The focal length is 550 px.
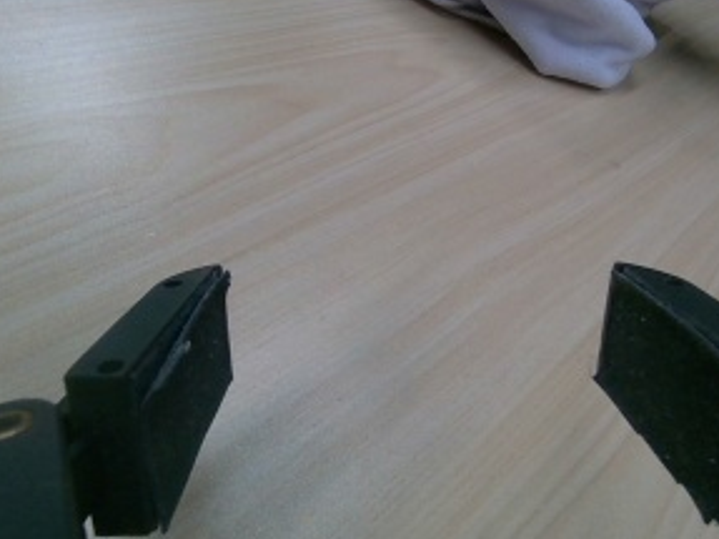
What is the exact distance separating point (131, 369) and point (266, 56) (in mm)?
204

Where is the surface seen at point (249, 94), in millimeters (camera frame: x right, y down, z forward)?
(-45, -71, 220)

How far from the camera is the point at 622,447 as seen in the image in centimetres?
17.2

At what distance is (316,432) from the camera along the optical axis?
14.5 cm

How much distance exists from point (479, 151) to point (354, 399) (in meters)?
0.140

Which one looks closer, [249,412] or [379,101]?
[249,412]

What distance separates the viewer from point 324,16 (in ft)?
0.902

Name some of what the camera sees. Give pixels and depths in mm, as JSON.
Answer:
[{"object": "towel", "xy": [569, 3], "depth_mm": 279}]

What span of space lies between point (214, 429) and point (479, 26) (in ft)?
0.932

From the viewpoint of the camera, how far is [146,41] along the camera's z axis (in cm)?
22.0

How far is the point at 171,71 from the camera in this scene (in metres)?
0.213

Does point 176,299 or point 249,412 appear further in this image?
point 249,412

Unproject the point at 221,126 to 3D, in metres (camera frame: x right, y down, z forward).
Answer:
(-0.052, -0.054, 0.204)

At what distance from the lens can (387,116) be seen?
240 mm

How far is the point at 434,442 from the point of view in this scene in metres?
0.154

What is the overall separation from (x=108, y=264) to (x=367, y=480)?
93mm

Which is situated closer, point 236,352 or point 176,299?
point 176,299

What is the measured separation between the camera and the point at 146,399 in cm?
6.7
